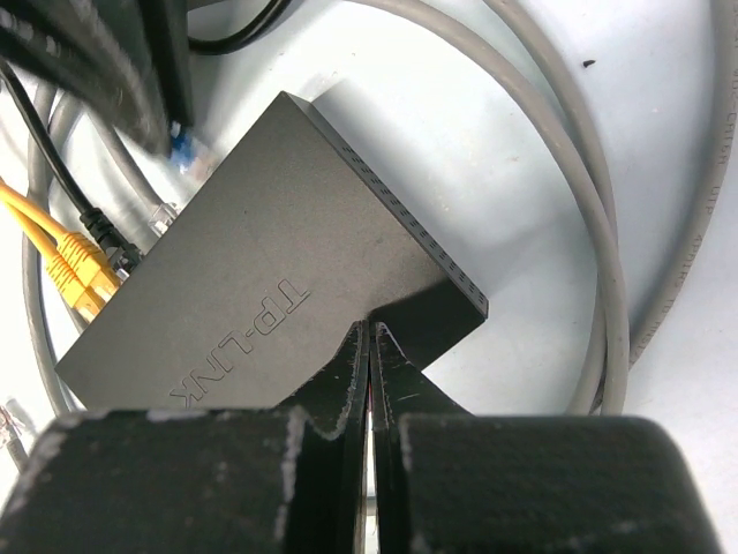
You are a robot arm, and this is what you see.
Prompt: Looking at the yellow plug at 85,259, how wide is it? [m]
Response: 0.014

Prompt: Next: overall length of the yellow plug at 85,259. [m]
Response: 0.034

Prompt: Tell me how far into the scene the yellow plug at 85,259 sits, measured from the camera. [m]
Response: 0.193

